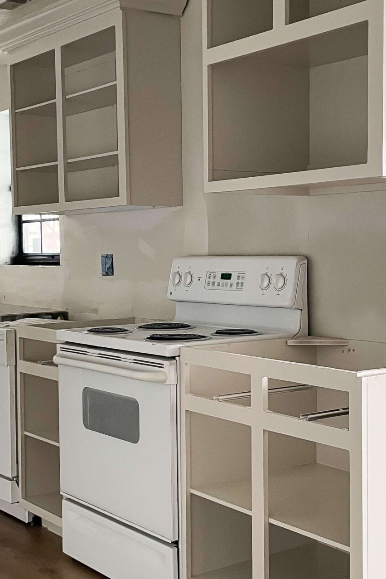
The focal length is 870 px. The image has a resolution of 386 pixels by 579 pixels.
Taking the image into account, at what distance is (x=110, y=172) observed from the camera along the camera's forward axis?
162 inches

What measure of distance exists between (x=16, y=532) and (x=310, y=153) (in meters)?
2.12

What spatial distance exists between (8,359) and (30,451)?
43 cm

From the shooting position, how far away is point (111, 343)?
3120 mm

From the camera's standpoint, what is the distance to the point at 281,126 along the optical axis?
10.1 ft

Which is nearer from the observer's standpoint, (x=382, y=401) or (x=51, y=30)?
(x=382, y=401)

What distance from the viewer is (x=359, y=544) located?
7.33ft

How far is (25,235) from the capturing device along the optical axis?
5322mm

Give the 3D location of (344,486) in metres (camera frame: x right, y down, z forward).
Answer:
(0.49, 0.64, 2.84)

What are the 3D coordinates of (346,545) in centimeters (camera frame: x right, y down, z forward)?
(41, 68, 234)

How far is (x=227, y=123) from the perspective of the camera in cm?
296

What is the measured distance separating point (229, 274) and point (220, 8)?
1.06m

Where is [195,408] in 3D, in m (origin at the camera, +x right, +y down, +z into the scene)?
(0.01, 0.38, 2.81)

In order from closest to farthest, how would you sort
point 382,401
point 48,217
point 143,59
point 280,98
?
1. point 382,401
2. point 280,98
3. point 143,59
4. point 48,217

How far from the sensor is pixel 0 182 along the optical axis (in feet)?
17.6

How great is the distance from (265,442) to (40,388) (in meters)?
1.72

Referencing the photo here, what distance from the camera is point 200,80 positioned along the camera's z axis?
3.67 metres

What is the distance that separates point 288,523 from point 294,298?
0.92m

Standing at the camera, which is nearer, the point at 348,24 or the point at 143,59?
the point at 348,24

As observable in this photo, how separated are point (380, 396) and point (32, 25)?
8.68ft

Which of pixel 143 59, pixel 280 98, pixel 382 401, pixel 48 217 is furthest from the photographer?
pixel 48 217

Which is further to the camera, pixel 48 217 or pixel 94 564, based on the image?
pixel 48 217

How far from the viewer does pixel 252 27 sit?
9.65 ft
